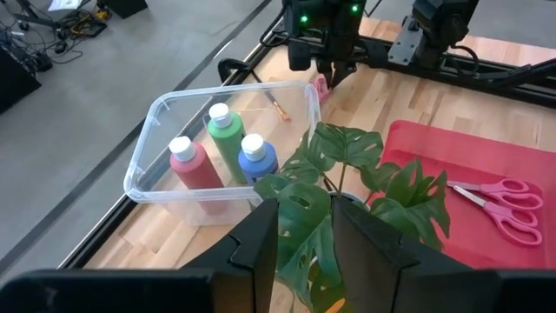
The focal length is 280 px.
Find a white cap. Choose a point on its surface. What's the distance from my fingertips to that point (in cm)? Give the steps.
Where the fingertips would meet: pixel (306, 208), depth ≈ 11.0 cm
White cap: pixel (182, 149), depth ≈ 35.3 cm
Forward = object depth - fingertip depth = 35.3 - 11.0 = 24.3 cm
Right of the fingertips ≈ -13.3 cm
Down from the fingertips ≈ -3.1 cm
Total distance = √(forward² + right² + down²) = √(24.3² + (-13.3)² + (-3.1)²) = 27.9 cm
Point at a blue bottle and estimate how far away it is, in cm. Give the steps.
Location: (257, 159)
Edge pixels: (240, 164), (273, 149)
Span in pixels = √((273 - 240)² + (164 - 149)²) = 36 px
True span ≈ 4.7 cm
Distance = focal length × true span / span in pixels = 280 × 4.7 / 36 = 36.6 cm
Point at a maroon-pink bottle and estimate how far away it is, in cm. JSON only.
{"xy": [192, 165], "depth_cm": 36.9}
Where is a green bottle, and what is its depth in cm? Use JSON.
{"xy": [227, 130], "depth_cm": 39.6}
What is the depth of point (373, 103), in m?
0.57
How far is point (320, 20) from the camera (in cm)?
43.0
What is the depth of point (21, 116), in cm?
212.4
